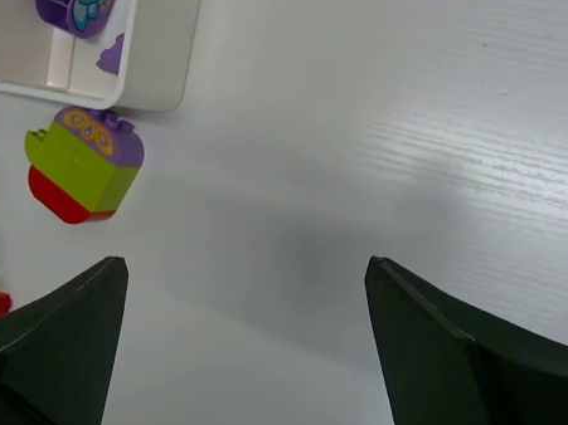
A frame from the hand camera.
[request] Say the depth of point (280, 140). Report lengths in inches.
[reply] 12.9 inches
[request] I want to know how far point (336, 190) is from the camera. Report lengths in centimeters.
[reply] 32.0 centimeters
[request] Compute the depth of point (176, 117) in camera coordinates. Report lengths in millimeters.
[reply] 348 millimeters
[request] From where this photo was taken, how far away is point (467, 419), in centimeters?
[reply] 8.4 centimeters
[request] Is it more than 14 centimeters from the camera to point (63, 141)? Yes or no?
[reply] yes
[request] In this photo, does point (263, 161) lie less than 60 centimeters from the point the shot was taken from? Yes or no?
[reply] yes
